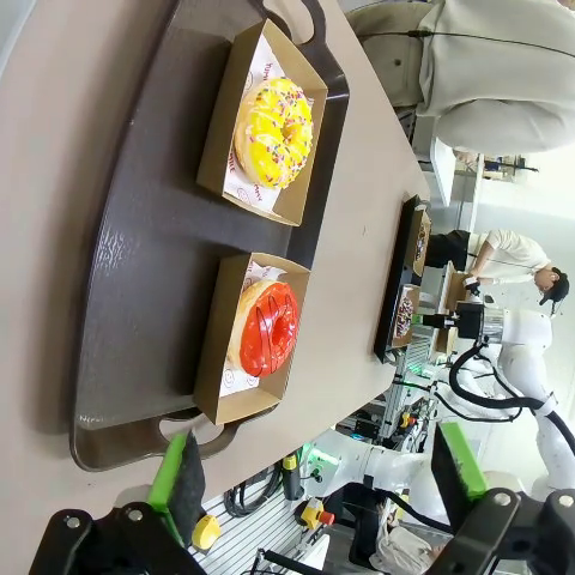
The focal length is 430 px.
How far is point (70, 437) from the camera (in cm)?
22.0
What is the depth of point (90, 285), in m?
0.233
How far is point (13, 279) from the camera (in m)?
0.191
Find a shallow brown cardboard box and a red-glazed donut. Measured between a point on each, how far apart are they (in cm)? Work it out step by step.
Shallow brown cardboard box: pixel (289, 209), depth ≈ 40.7 cm
Red-glazed donut: pixel (265, 330), depth ≈ 39.4 cm
Difference across the image ≈ 11.6 cm
Depth difference = 40.7 - 39.4 = 1.3 cm
Distance = √(difference across the image² + depth difference²) = √(11.6² + 1.3²) = 11.7 cm
